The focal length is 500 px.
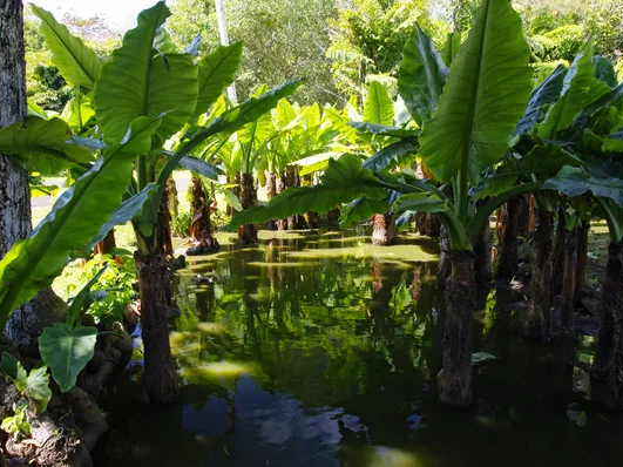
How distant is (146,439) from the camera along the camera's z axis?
11.5ft

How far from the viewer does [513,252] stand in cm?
726

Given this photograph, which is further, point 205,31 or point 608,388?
point 205,31

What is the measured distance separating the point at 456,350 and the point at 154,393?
93.5 inches

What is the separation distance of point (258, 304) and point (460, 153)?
12.9ft

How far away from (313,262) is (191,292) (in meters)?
2.61

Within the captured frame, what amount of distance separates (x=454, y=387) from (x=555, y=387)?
100cm

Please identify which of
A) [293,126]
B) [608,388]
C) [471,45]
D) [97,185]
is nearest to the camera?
[97,185]

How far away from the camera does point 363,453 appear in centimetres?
330

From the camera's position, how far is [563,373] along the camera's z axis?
430cm

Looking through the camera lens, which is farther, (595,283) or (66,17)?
(66,17)

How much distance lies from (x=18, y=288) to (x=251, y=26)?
26.6 metres

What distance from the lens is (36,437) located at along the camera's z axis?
290 centimetres

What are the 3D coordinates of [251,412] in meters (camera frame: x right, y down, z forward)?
(-0.46, 1.39, 3.86)

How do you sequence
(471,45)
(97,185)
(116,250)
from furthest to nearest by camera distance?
(116,250), (471,45), (97,185)

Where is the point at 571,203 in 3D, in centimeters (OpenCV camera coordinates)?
(223, -26, 419)

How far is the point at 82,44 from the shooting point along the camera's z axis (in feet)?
13.2

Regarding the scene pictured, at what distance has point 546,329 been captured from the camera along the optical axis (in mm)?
4996

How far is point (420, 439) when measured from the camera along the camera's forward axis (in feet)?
11.2

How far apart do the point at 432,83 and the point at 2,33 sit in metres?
3.03

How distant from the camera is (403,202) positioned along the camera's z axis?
10.2 ft

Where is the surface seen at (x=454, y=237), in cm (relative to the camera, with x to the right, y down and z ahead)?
(106, 3, 363)

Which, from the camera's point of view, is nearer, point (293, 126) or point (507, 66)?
point (507, 66)
